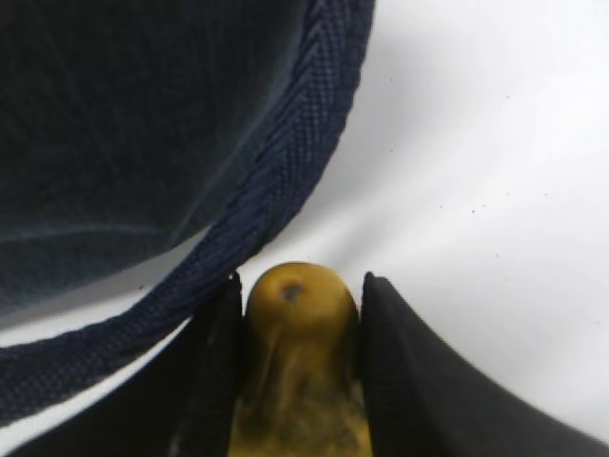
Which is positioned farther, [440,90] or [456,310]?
[440,90]

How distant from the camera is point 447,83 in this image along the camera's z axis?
0.25m

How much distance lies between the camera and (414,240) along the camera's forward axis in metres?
0.20

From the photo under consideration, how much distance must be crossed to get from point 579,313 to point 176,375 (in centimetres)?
18.0

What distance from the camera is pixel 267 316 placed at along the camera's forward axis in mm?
103

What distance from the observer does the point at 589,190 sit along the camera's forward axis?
0.22 meters

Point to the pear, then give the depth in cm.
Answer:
(300,371), 10.2 cm

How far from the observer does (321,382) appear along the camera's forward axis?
0.10m

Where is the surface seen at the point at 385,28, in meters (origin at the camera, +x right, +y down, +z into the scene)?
(0.044, -0.101, 0.260)

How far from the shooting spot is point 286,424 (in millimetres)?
103

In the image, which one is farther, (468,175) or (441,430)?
(468,175)

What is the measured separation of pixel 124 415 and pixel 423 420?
0.04 metres

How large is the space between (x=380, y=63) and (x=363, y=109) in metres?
0.03

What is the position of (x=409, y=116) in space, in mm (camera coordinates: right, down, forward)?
(51, -47, 234)

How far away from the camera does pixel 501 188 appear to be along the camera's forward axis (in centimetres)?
21.9

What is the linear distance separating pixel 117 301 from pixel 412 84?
17.4cm

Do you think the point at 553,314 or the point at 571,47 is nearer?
the point at 553,314

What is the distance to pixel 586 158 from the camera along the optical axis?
0.23 meters
